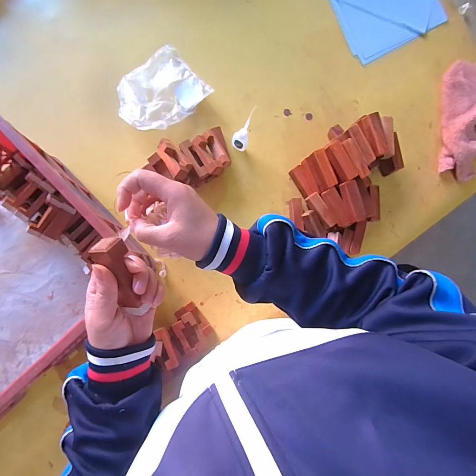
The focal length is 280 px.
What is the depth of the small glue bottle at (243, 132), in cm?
53.6
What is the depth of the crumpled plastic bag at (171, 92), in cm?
55.6
